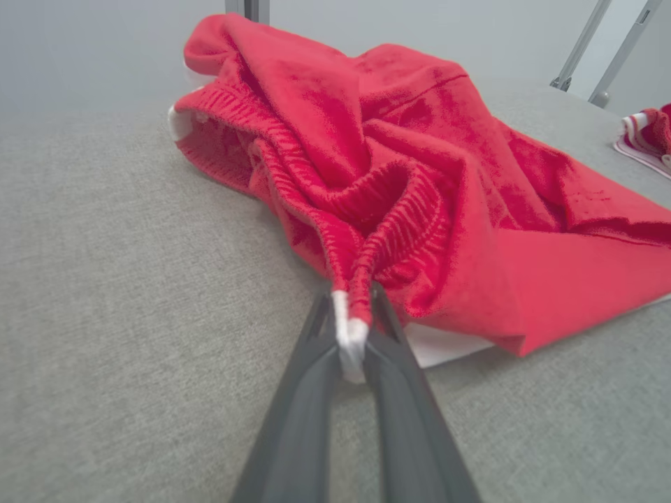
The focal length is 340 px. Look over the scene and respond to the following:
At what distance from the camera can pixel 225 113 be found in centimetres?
14.7

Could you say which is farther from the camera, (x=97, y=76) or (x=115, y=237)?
(x=97, y=76)

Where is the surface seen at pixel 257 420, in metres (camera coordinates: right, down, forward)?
(-0.024, 0.052, 0.104)

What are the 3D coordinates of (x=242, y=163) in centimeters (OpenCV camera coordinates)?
(-4.5, -4.3, 17.4)

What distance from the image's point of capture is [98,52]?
1.475ft

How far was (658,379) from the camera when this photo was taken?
0.14 m

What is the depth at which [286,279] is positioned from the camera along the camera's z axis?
0.14 meters

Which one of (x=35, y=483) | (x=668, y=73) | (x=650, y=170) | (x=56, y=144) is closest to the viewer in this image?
(x=35, y=483)

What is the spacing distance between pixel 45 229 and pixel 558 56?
122.4 centimetres

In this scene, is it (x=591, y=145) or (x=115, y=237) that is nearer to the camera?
(x=115, y=237)

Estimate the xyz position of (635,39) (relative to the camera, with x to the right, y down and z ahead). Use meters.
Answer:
(0.763, -0.544, 0.815)

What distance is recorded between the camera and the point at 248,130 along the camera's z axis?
5.64 inches

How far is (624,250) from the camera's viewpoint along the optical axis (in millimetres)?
165

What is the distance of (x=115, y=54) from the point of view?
459mm

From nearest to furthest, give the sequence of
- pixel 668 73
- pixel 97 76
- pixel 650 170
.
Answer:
1. pixel 650 170
2. pixel 97 76
3. pixel 668 73

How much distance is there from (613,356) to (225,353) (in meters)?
0.16

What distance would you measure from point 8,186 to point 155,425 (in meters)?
0.15

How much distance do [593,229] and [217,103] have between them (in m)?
0.19

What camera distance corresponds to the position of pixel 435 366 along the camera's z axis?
0.402 feet

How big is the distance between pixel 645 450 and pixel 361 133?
163 mm

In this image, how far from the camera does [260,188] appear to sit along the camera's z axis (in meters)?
0.16

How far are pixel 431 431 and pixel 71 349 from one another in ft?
0.38
